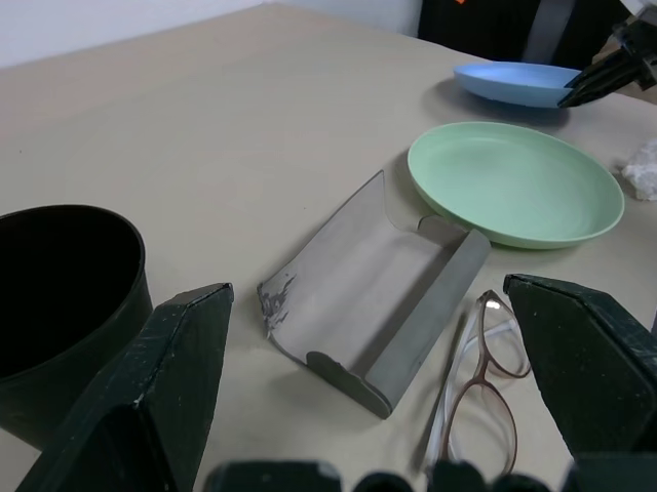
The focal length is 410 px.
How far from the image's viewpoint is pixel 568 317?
3.11 inches

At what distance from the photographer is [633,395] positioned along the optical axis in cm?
6.2

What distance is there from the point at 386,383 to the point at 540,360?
0.437 feet

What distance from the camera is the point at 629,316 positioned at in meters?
0.07

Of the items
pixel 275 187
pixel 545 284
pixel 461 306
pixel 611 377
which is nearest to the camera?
pixel 611 377

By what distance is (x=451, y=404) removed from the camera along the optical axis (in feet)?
0.76

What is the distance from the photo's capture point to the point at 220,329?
9.4 centimetres

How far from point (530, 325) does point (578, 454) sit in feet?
0.09

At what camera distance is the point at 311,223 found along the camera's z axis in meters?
0.33

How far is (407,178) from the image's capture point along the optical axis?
0.39m

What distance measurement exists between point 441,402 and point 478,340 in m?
0.05

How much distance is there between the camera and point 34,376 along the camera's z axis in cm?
12.3

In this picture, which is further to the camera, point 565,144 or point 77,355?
point 565,144

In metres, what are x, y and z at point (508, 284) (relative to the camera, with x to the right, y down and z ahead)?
(0.047, 0.010, 0.105)

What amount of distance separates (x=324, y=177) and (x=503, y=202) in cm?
16.2

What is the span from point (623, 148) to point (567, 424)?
1.616 feet

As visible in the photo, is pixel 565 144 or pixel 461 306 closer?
pixel 461 306

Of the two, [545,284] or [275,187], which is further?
[275,187]

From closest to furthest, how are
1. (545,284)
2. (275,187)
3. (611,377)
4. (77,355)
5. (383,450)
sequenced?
(611,377), (545,284), (77,355), (383,450), (275,187)

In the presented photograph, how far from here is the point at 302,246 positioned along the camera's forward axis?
12.53 inches

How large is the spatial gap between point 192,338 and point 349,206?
9.26 inches

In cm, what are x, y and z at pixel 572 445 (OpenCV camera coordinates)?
(4.7, 3.8, 7.7)

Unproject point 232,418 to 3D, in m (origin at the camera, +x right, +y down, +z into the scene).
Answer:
(-0.052, 0.093, 0.220)
